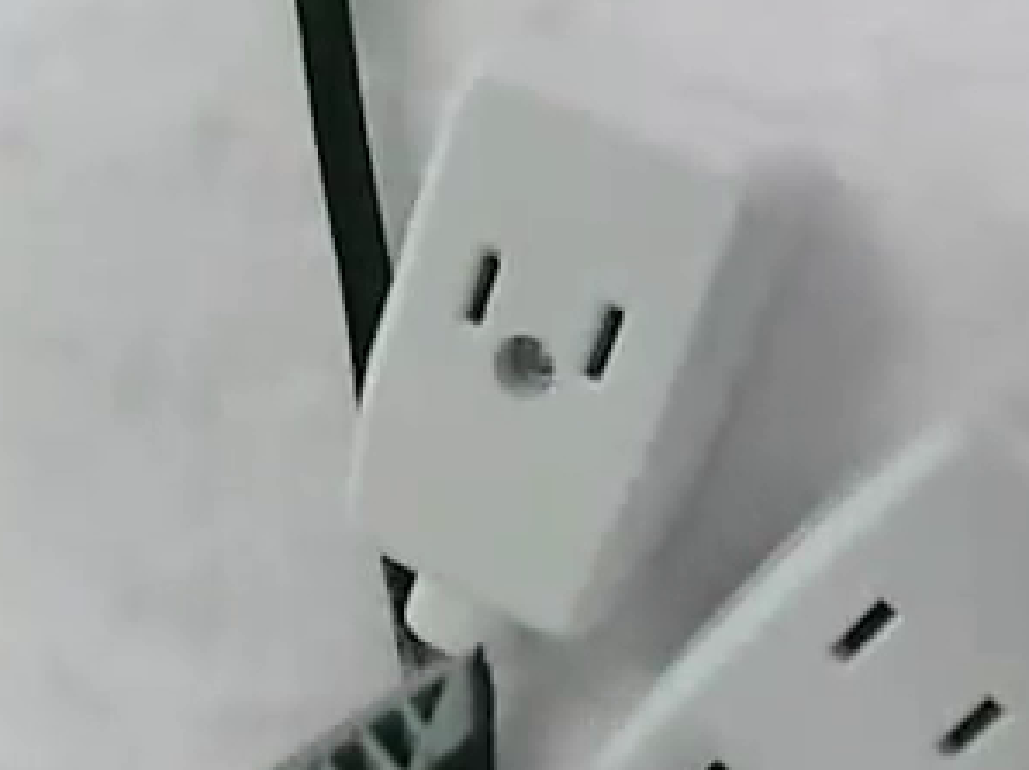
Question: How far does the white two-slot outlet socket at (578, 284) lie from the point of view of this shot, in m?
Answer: 0.130 m

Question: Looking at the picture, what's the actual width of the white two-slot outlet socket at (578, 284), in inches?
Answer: 1.2 in

